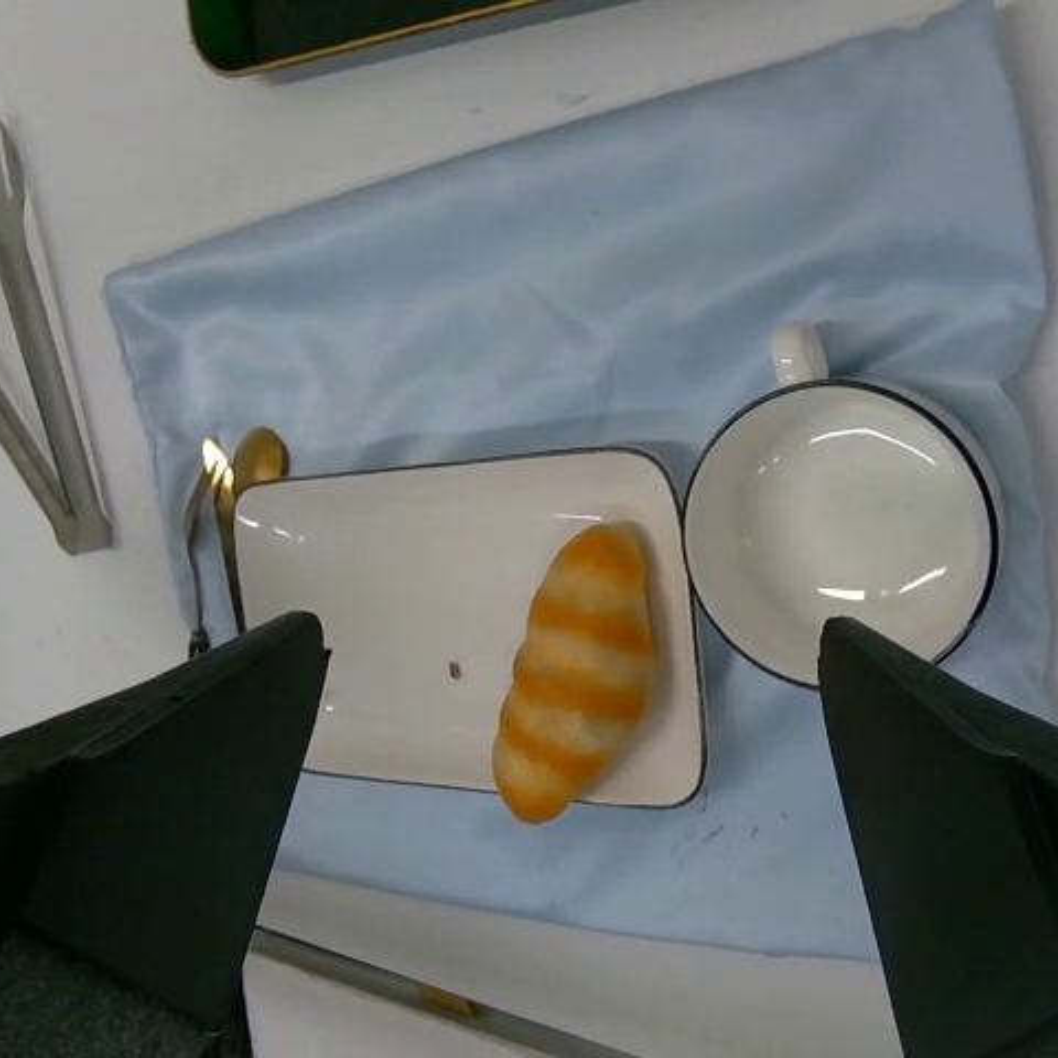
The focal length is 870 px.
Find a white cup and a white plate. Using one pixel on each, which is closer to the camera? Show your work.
White cup: pixel (843, 497), depth ≈ 32.1 cm
White plate: pixel (417, 563), depth ≈ 41.5 cm
Depths: 32.1 < 41.5
Closer to the camera: white cup
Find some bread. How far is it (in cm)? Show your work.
Position in the image: (585, 662)
Edges: (545, 820), (622, 525)
Apparent size = √((622 − 545)² + (820 − 525)²) = 305 px
Physical size ≈ 12.9 cm
Depth = focal length × physical size ÷ apparent size = 870 × 12.9 ÷ 305 = 36.8 cm
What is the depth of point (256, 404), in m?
0.462
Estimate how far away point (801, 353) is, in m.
0.293
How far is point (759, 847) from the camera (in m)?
0.373
